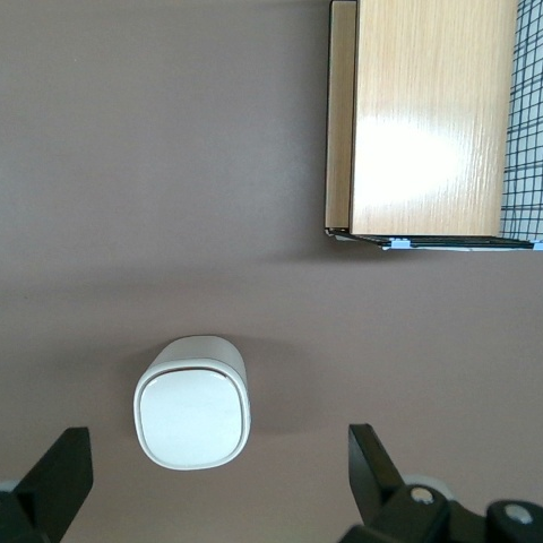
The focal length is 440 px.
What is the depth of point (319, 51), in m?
0.561
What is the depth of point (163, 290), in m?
0.602
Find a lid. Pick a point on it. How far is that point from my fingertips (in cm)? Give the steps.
Where the fingertips would meet: pixel (224, 422), depth ≈ 15.5 cm
Lid: pixel (190, 417), depth ≈ 49.9 cm
Ahead = object depth - fingertip depth = 49.9 - 15.5 = 34.4 cm
Right of the fingertips ≈ -6.0 cm
Down from the fingertips ≈ 11.4 cm
Total distance = √(ahead² + right² + down²) = √(34.4² + (-6.0)² + 11.4²) = 36.7 cm
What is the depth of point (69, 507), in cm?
12.2
